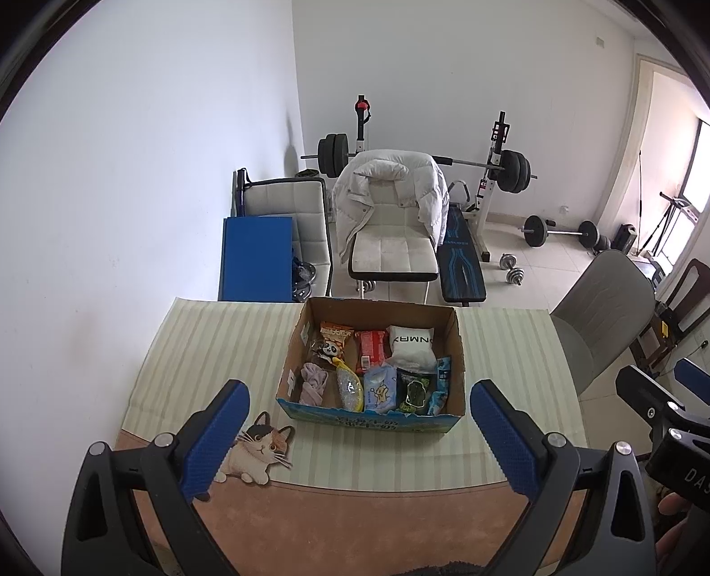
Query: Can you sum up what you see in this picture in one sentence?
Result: An open cardboard box of packaged items sits on a table with a striped cloth, with chairs and weightlifting equipment in the white-walled room behind it.
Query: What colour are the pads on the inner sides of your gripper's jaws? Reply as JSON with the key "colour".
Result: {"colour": "blue"}
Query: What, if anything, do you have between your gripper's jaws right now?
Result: There is nothing between my gripper's jaws.
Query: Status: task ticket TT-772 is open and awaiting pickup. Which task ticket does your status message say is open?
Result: The open task ticket is TT-772.
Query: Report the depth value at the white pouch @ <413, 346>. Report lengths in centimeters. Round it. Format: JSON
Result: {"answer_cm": 54}
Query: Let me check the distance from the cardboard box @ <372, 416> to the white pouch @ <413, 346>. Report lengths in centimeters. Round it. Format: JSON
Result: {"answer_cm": 18}
